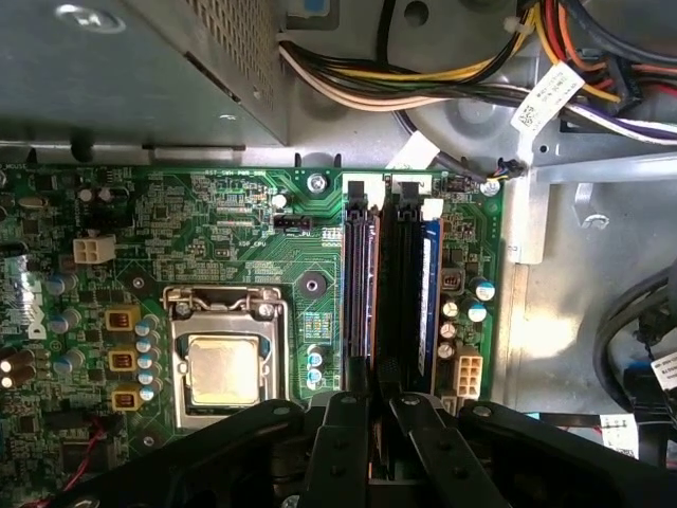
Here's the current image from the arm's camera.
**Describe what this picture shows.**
A black gripper reaches over a green motherboard inside an open metal computer case, with a processor, memory slots and bundles of coloured cables in view.

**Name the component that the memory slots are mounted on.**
the green circuit board

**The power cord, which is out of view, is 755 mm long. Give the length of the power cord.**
The power cord is 755 mm long.

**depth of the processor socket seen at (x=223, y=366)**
About 18.1 cm

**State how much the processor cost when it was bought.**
I can't tell the processor's price from the photo.

